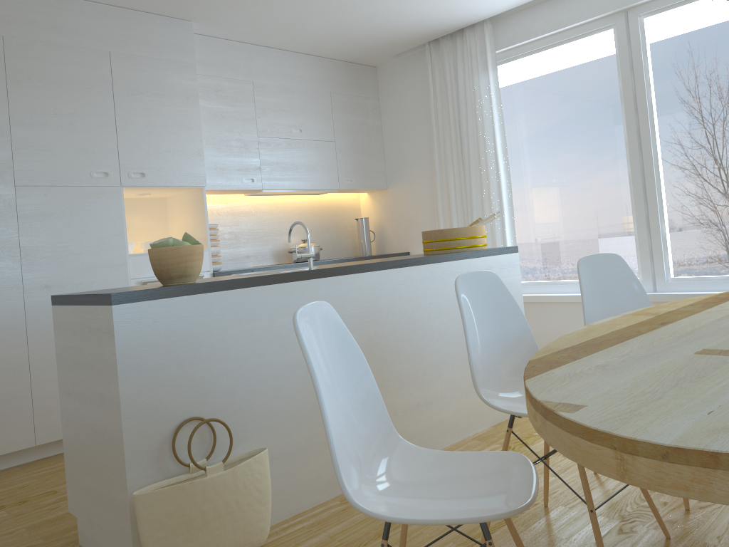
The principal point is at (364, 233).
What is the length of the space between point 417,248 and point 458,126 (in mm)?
1163

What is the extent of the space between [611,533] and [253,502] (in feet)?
3.98

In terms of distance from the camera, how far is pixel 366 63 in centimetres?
576

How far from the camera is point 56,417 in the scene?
3.58 m

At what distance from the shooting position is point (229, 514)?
2.12m

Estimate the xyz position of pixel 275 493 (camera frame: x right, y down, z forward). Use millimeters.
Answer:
(-344, 1001, 2424)

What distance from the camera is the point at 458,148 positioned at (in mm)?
5167

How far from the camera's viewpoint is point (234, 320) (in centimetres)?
236

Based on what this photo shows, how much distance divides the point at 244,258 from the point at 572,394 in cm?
431

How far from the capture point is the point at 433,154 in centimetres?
536

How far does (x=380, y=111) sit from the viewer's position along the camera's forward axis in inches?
232

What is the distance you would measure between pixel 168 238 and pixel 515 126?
3.36 m

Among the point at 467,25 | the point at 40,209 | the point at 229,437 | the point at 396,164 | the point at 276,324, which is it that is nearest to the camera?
the point at 229,437

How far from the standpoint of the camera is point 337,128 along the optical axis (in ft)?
18.1

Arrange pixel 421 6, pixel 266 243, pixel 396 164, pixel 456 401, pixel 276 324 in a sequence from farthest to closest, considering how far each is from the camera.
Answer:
pixel 396 164
pixel 266 243
pixel 421 6
pixel 456 401
pixel 276 324

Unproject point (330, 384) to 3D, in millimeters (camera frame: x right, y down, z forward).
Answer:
(-80, 355, 1486)

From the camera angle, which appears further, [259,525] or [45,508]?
[45,508]

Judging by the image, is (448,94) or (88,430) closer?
(88,430)

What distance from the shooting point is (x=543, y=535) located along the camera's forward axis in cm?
213

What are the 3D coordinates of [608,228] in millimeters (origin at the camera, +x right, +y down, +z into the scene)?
(1728, -34, 4466)

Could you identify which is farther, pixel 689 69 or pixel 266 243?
pixel 266 243

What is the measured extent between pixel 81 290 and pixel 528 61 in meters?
3.56

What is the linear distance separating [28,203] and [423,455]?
2921 millimetres
